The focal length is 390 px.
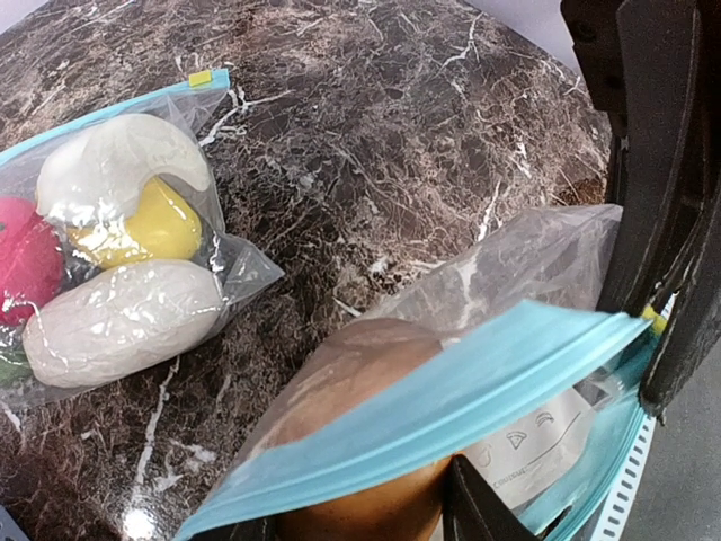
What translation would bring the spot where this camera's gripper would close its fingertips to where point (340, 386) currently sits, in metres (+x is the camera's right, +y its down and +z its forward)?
(-0.005, -0.027, -0.003)

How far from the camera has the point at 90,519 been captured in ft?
0.519

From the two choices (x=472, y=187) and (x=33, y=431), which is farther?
(x=472, y=187)

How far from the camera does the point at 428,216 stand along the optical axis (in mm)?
283

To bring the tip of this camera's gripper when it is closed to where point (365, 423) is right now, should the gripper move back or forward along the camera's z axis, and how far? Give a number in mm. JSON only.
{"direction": "back", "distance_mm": 33}

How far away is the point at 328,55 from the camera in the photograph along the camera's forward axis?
13.03 inches

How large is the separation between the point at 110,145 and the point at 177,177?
1.54 inches

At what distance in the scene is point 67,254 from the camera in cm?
17.9

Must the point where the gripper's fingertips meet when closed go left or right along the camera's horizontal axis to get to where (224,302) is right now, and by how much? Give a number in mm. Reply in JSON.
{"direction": "left", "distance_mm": 64}

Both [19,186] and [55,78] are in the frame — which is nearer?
[19,186]

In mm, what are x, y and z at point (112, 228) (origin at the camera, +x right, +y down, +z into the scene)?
(-121, -22, 170)

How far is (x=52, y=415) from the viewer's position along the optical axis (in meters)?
0.175

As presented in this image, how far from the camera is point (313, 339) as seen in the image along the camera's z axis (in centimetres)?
23.1

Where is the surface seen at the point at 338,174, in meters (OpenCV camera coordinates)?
(-0.009, -0.072, 0.279)

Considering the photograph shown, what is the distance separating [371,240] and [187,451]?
0.179 m

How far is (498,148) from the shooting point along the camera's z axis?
0.330 metres

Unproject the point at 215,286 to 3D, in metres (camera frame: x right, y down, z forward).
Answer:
(-0.066, 0.007, 0.182)

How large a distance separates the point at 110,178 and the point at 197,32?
0.252 metres

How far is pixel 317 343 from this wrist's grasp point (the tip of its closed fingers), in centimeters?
14.1

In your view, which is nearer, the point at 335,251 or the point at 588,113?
the point at 335,251

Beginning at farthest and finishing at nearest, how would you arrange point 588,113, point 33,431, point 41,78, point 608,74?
1. point 588,113
2. point 41,78
3. point 33,431
4. point 608,74

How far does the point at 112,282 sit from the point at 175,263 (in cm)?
3.3

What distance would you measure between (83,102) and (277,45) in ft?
0.618

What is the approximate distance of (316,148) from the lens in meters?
0.284

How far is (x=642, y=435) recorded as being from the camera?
251mm

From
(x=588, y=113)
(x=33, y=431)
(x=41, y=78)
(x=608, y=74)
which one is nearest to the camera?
(x=608, y=74)

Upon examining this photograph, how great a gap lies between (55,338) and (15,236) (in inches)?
2.41
